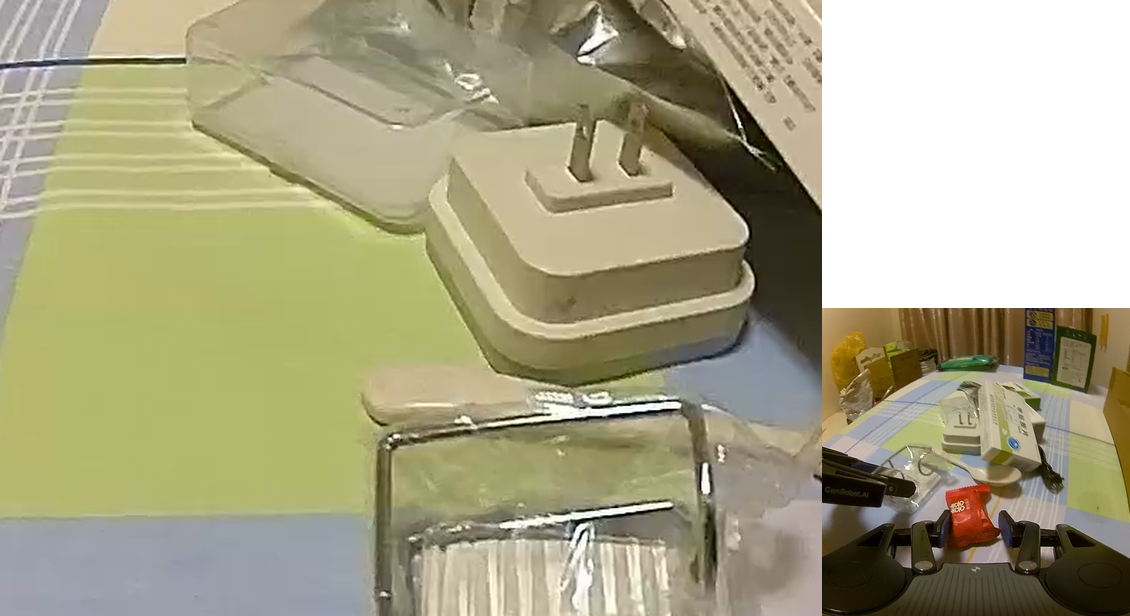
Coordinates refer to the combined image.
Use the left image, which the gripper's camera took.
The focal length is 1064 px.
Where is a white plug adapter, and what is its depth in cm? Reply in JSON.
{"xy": [591, 251], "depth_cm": 21.8}
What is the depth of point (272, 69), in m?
0.297
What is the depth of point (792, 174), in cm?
22.6
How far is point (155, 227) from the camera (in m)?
0.246
